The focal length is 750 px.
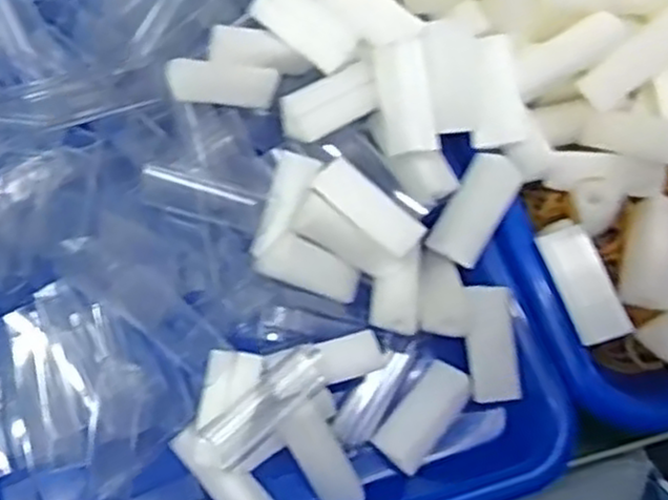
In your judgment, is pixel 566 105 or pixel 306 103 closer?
pixel 306 103

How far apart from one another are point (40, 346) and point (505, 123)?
0.695 feet

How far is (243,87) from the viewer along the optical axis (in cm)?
30.8

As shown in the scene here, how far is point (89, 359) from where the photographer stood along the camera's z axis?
0.295 m

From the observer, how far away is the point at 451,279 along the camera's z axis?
0.317 metres

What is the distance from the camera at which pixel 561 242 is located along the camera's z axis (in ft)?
1.034

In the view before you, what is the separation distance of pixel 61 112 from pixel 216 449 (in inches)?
6.35

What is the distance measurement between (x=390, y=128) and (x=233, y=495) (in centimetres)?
15.9

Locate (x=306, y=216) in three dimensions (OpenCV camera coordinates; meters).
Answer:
(-0.012, -0.013, 0.300)

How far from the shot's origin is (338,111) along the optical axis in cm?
31.0

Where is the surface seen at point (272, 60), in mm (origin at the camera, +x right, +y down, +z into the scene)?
(-26, -80, 311)

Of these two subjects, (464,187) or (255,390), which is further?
(464,187)

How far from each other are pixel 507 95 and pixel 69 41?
19.6cm

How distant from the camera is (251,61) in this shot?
30.8cm

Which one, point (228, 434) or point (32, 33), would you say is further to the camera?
point (32, 33)

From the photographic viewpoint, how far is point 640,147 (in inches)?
12.87

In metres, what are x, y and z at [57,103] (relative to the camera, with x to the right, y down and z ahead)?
(-0.125, -0.066, 0.320)

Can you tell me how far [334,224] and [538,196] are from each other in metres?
0.104

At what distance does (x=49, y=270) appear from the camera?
0.996ft

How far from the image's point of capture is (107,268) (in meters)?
0.301

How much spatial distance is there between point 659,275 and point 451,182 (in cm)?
9.0
